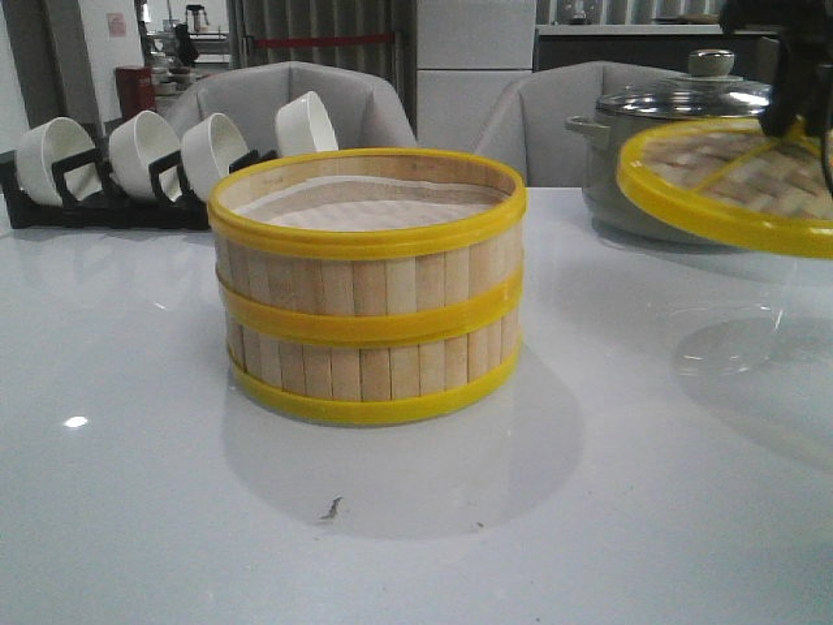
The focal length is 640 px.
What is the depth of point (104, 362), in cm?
48.4
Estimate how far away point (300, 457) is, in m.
0.38
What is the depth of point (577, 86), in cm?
111.0
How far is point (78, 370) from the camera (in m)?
0.47
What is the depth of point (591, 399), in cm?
43.4
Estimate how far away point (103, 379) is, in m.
0.46
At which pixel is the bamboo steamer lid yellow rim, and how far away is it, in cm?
(720, 179), 42.3 cm
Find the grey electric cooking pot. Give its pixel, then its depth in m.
(605, 197), 0.716 m
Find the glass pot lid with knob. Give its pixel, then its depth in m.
(711, 87), 0.700 m
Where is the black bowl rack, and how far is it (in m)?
(86, 193), 0.851 m
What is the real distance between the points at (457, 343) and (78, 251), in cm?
52.5
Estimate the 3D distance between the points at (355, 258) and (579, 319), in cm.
26.1
